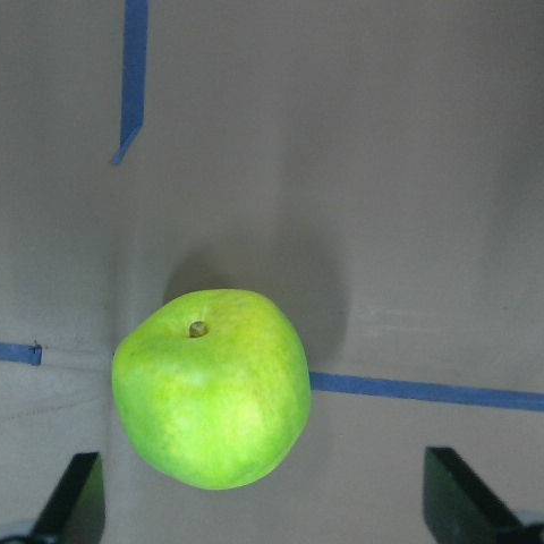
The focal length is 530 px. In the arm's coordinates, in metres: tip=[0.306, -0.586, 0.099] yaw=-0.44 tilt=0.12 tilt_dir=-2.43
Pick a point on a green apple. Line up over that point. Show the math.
Green apple: pixel (212, 396)
Spot straight below the gripper: (257, 396)
Gap right in the picture ≈ -0.017 m
Gap up in the picture ≈ 0.001 m
Picture right, in the arm's axes = (cos(yaw), sin(yaw)) = (cos(-0.44), sin(-0.44)) = (0.905, -0.426)
Picture up, in the arm's axes = (-sin(yaw), cos(yaw)) = (0.426, 0.905)
Move = gap right × picture right + gap up × picture up = -0.017 × (0.905, -0.426) + 0.001 × (0.426, 0.905) = (-0.015, 0.008) m
Goal = tip + move = (0.306, -0.586) + (-0.015, 0.008) = (0.291, -0.578) m
Length of the move = √((-0.015)² + 0.008²) = 0.017 m
Lined up before moving (within 0.02 m)? 0.017 < 0.02, so yes
